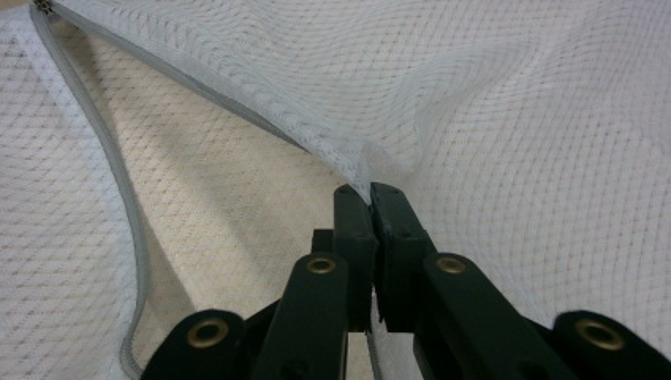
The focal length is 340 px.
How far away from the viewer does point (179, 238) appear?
165mm

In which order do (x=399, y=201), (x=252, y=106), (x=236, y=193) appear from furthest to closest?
(x=236, y=193), (x=252, y=106), (x=399, y=201)

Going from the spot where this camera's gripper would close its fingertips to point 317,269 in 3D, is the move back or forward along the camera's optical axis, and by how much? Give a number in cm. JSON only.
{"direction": "back", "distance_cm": 4.1}

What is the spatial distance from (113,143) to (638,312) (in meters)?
0.27

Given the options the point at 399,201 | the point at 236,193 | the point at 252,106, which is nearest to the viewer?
the point at 399,201

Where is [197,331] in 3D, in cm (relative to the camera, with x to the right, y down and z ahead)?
(-2.3, 2.4, 5.8)

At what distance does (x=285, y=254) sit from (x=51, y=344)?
10.4 centimetres

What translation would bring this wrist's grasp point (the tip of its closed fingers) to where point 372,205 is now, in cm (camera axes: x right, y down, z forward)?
(0.2, -0.4, -1.0)

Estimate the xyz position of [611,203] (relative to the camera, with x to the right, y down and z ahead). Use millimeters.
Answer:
(150, 7, 183)

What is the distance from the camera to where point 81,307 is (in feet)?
0.48

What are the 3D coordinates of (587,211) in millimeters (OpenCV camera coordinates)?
(136, 11, 183)

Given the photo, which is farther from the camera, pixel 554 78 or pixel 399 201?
pixel 554 78

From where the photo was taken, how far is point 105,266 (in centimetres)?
15.1

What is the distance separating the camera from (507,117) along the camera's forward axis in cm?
19.3

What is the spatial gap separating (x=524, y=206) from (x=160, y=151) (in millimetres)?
191

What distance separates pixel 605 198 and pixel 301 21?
194 millimetres

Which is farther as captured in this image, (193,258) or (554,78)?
(554,78)

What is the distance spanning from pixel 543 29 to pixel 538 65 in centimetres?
2.6

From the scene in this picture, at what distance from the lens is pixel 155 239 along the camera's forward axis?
0.16 meters

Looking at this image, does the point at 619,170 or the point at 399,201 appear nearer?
the point at 399,201

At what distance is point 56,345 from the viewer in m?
0.14

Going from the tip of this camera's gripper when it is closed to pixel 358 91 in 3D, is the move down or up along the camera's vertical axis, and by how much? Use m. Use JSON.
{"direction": "up", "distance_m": 0.062}

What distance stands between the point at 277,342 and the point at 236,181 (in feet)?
0.44

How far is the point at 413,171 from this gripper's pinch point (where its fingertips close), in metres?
0.07

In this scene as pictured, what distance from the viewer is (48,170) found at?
165 millimetres

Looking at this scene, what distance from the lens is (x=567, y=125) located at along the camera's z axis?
19.5 cm

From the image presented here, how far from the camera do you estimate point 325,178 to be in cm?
17.7
